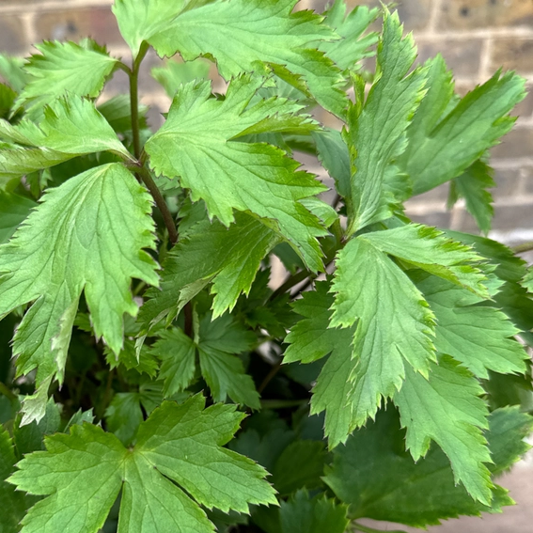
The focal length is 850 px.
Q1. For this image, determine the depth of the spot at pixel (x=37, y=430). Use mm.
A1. 630 mm

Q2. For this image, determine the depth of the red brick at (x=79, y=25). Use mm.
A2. 1293 mm

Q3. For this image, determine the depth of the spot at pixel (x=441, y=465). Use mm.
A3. 661 mm

